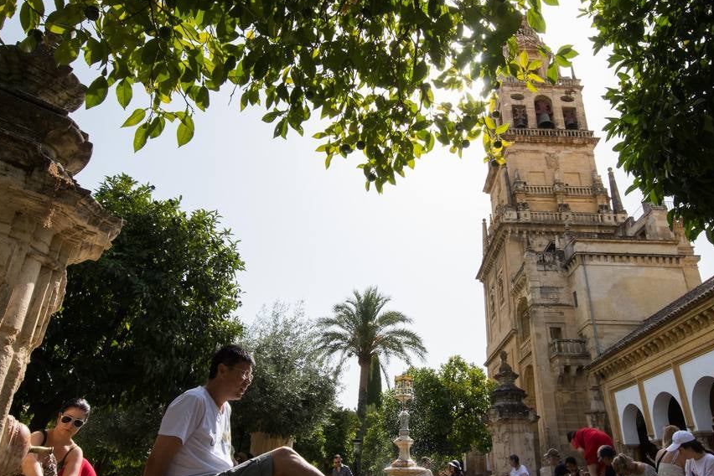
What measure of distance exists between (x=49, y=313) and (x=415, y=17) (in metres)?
3.05

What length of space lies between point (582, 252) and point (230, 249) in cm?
1833

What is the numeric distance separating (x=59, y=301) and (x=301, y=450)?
2841 centimetres

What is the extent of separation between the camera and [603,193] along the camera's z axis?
34.6 metres

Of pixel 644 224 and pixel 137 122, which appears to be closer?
pixel 137 122

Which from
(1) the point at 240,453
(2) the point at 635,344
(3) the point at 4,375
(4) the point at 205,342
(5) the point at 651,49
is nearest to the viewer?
(3) the point at 4,375

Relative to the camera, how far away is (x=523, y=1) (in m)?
4.05

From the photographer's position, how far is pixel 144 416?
888 inches

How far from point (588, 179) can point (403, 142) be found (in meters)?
34.3

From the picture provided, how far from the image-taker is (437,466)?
3890 cm

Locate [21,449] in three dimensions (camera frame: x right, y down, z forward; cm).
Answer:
(-224, 143, 384)

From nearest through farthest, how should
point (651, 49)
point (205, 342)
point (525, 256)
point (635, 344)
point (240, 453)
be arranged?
point (651, 49), point (205, 342), point (635, 344), point (240, 453), point (525, 256)

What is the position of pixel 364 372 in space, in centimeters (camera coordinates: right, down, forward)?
(54, 753, 3024)

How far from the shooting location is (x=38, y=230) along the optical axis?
3.50 metres

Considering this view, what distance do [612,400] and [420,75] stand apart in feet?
71.8

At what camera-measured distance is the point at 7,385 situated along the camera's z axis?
130 inches

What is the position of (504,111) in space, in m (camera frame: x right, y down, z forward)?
(10.54, -8.92, 38.29)

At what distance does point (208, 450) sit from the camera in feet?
9.86

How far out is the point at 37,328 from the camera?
354cm

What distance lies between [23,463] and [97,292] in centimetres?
922

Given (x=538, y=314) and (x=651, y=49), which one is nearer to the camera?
(x=651, y=49)

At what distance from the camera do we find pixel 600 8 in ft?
16.8
